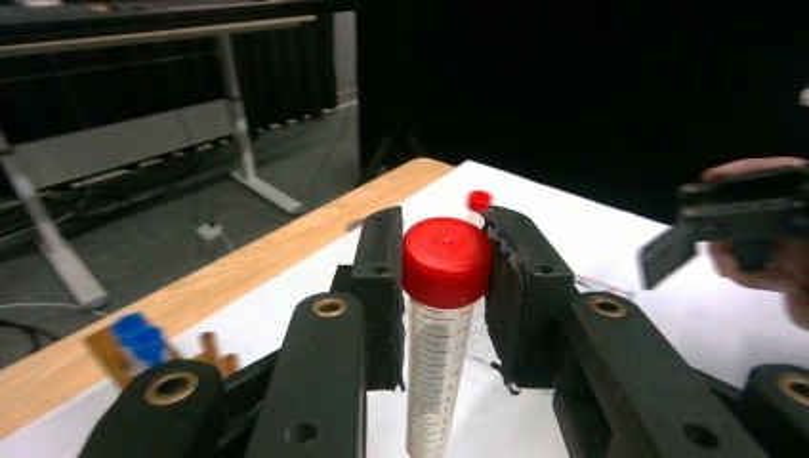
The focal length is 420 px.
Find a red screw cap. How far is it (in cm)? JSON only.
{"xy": [445, 245], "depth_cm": 8.9}
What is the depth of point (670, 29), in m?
0.838
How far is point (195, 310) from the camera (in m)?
0.432
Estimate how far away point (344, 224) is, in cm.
57.5
